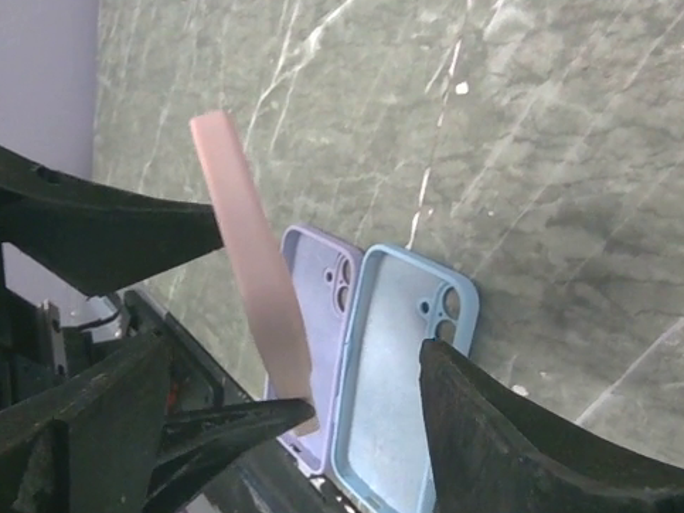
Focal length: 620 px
Measured from the camera, the spot at pixel column 650, row 133 is 23 centimeters away.
Measured from the camera, the blue case near column 404, row 387 is 33 centimeters away.
Measured from the camera, the purple case near column 313, row 289 is 39 centimeters away.
Measured from the camera, the spot at pixel column 626, row 406 is 24 centimeters away.
Measured from the camera, the spot at pixel column 659, row 63 is 23 centimeters away.
Measured from the camera, the bench near column 626, row 146 is 24 centimeters away.
From the viewpoint of this photo, the spot at pixel column 500, row 112 is 28 centimeters away.
Checking the spot at pixel column 509, row 315 against the spot at pixel column 633, row 469, the one with less depth is the spot at pixel column 633, row 469.
